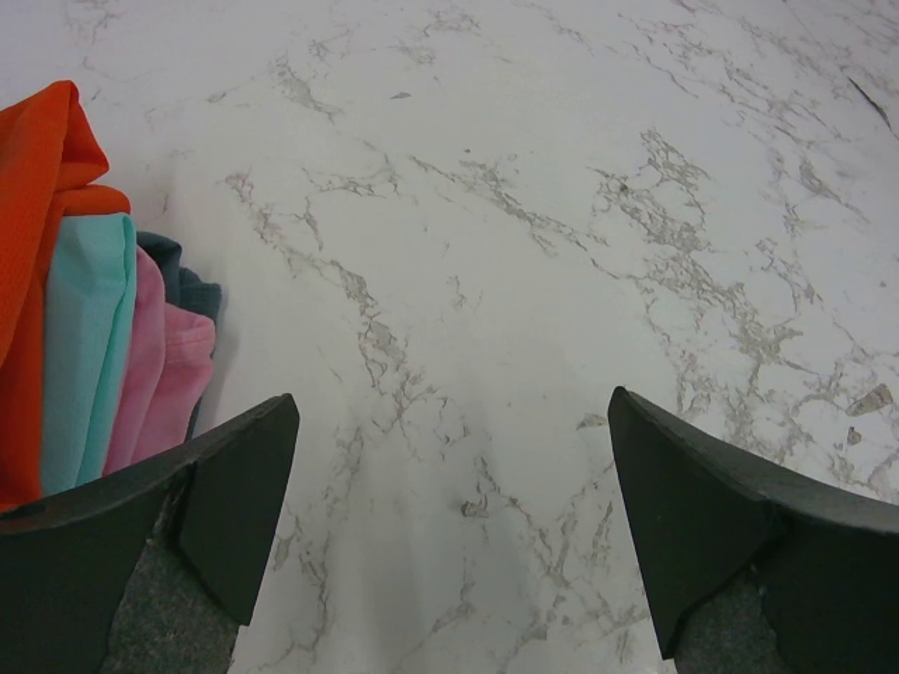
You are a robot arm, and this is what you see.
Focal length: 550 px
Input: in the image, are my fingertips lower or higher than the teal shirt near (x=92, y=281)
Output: lower
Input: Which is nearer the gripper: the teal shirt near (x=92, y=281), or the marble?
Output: the teal shirt
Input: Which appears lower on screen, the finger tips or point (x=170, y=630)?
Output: point (x=170, y=630)
